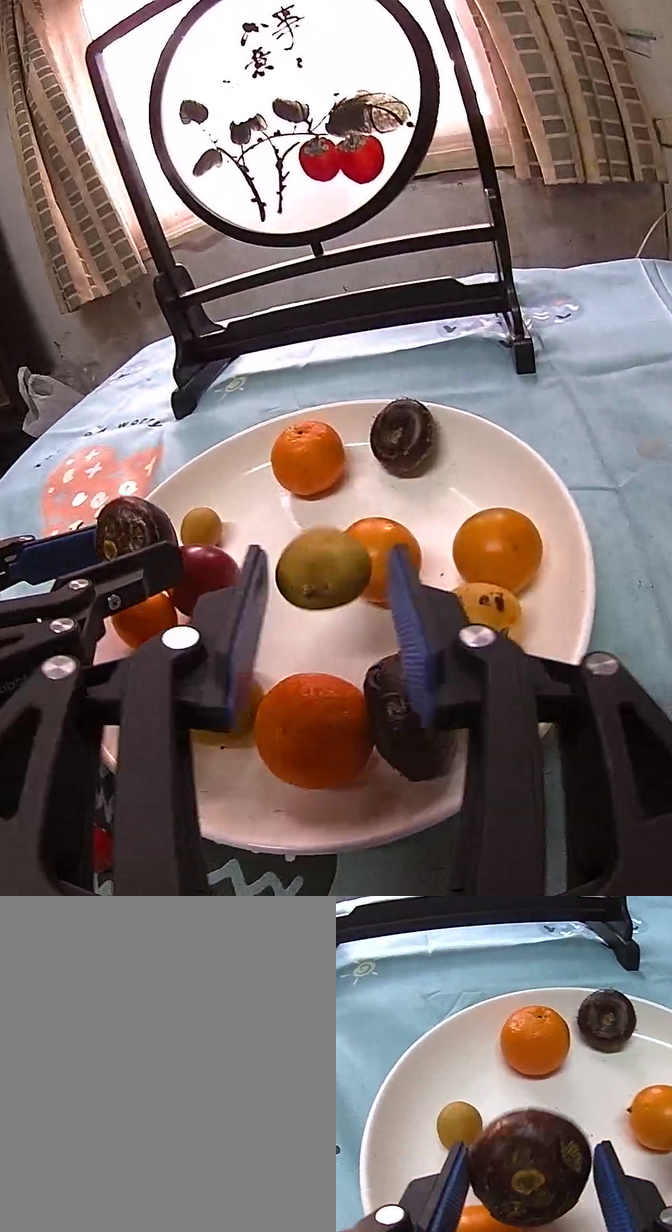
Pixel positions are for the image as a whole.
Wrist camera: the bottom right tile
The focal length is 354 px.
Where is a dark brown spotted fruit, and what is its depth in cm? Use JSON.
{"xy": [531, 1168], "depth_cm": 10.5}
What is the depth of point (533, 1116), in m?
0.113
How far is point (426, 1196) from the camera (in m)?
0.089
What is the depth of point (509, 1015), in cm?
25.0
